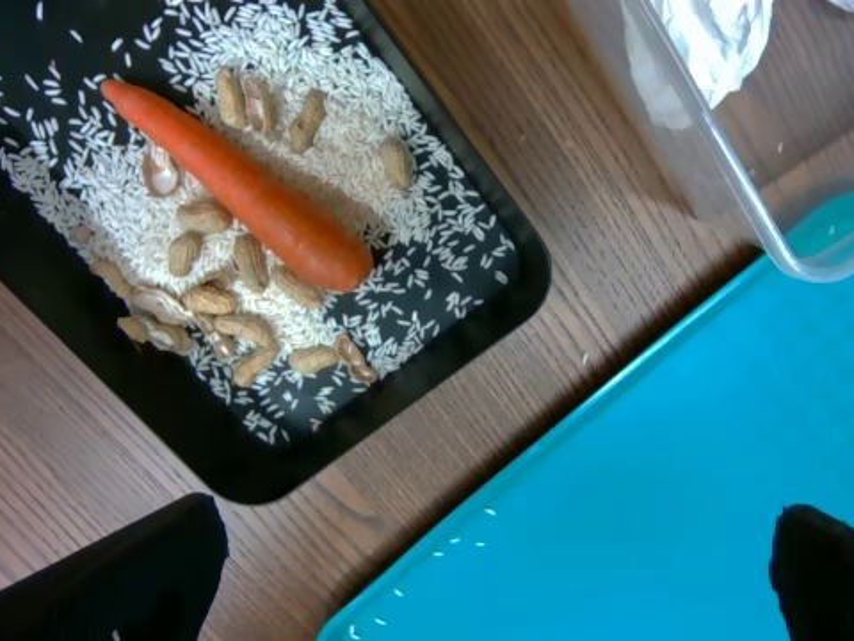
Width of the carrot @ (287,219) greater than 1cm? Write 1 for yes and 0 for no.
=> 1
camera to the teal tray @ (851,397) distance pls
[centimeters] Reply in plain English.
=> Somewhere near 31.0cm.
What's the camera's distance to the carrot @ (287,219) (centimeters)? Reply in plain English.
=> Around 24.6cm.
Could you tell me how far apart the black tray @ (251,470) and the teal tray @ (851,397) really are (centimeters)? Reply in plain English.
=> Roughly 31.5cm.
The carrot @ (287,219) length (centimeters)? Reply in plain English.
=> Maybe 12.3cm.
